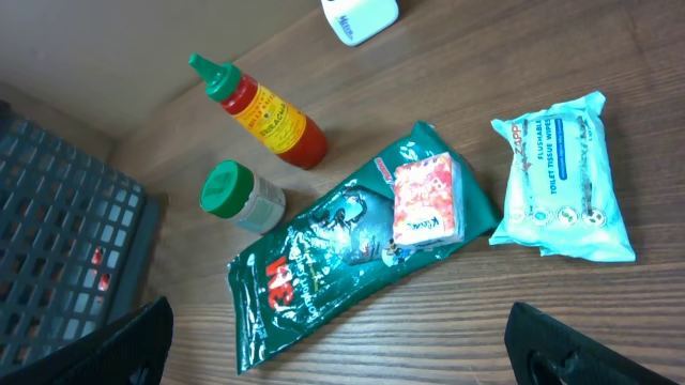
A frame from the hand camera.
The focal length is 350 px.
(1) If a sorter got both items wrong, which would it have put in the 'large' bin: the green pouch at (317, 265) or the green lid at (229, 185)?
Solution: The green lid
(2) A snug case is made for the green lid at (229, 185) and another for the green pouch at (317, 265). Which case should the gripper reach for to store the green pouch at (317, 265), the bigger box or the smaller box?
Solution: The bigger box
